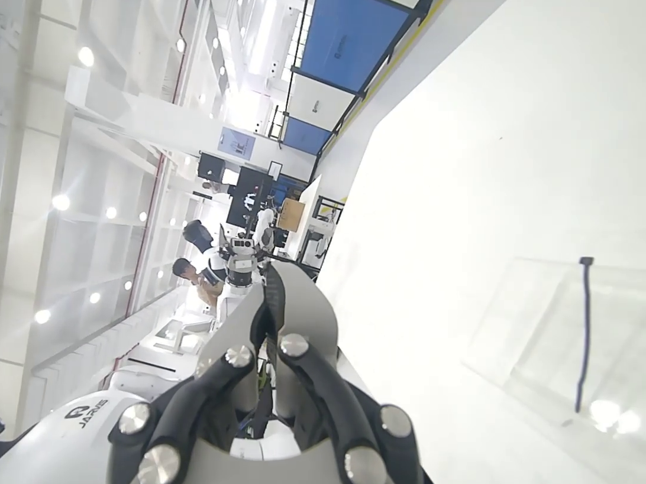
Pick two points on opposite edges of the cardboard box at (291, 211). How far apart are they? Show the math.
Physical size ≈ 23.8 cm
Endpoints: (286, 229), (295, 200)
Size in pixels = √((295 − 286)² + (229 − 200)²) = 30 px
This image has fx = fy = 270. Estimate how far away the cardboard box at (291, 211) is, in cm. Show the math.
Depth = focal length × physical size ÷ size in pixels = 270 × 23.8 ÷ 30 = 214.2 cm
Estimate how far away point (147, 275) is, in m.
4.900
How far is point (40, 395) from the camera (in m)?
3.306
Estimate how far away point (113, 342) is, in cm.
431.4
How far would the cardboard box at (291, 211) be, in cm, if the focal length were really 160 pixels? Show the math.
Depth = focal length × physical size ÷ size in pixels = 160 × 23.8 ÷ 30 = 126.9 cm
